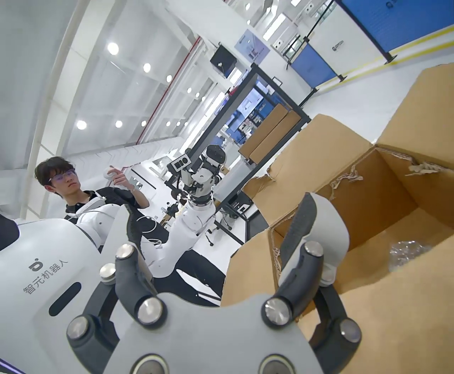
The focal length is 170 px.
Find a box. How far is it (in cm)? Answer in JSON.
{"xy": [278, 113], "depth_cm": 82.6}
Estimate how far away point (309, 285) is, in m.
0.065
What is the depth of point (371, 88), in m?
2.038
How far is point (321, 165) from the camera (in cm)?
32.1
